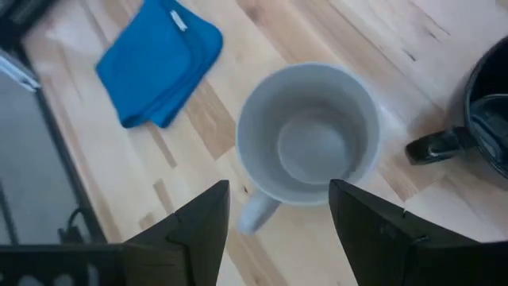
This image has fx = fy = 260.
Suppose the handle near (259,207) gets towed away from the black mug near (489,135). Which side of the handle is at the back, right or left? Right
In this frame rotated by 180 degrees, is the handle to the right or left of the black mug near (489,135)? Right
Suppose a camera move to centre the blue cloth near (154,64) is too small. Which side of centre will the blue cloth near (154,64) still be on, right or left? Left
